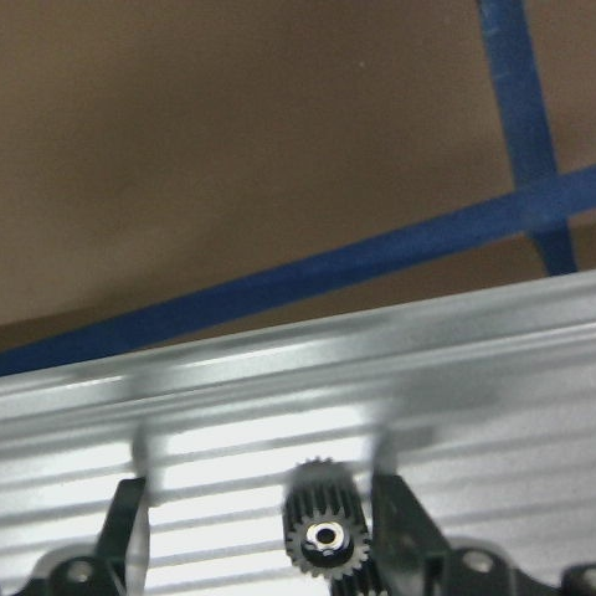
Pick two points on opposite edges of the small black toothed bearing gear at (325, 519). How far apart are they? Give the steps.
True size ~ 2.1 cm
Opposite edges: (283, 523), (362, 516)
Apparent size = sqrt((362 - 283)**2 + (523 - 516)**2) = 79 px
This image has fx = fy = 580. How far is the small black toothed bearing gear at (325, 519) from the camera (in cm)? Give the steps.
Distance = focal length * true size / apparent size = 580 * 2.1 / 79 = 15.4 cm
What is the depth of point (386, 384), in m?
0.15
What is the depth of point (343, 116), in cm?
13.6
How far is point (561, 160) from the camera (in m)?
0.14
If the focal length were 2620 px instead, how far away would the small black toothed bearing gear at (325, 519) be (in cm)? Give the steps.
Distance = focal length * true size / apparent size = 2620 * 2.1 / 79 = 69.6 cm
